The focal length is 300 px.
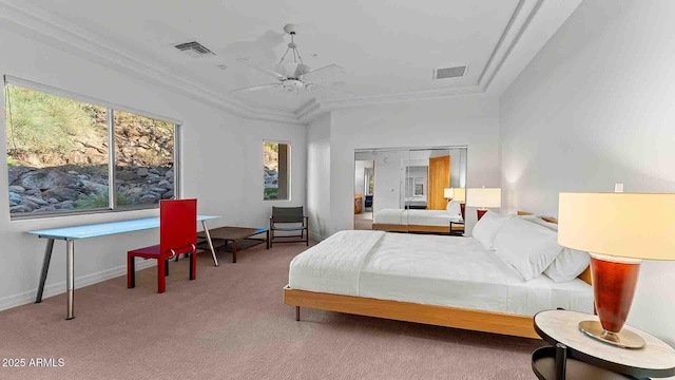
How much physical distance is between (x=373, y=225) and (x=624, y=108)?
3.90m

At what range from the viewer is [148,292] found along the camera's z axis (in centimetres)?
329

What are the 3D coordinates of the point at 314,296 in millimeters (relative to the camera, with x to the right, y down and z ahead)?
(-192, 896, 2510)

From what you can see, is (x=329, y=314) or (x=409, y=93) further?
(x=409, y=93)

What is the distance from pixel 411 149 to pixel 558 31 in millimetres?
2711

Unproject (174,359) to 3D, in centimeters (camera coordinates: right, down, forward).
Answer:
(-113, 118, 206)

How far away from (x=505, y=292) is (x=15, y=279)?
14.5 feet

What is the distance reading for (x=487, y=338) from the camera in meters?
2.38

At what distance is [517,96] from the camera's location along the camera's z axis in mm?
3900

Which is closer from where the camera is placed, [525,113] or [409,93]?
[525,113]

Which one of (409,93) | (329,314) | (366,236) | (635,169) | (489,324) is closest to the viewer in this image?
(635,169)

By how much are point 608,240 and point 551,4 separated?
2183 millimetres

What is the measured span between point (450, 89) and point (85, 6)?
4.63m

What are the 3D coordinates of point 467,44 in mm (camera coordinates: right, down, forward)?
(1474, -1641, 3361)

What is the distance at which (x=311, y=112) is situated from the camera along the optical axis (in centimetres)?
590

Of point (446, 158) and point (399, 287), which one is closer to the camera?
point (399, 287)

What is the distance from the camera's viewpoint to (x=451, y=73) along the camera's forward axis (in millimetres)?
4191

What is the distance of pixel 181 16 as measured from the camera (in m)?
2.82

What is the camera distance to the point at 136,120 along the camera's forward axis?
4.25 meters

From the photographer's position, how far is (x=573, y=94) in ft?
8.07

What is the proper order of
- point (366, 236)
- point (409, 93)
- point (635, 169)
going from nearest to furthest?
point (635, 169)
point (366, 236)
point (409, 93)

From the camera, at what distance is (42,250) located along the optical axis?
3.14m

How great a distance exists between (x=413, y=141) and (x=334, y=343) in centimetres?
383
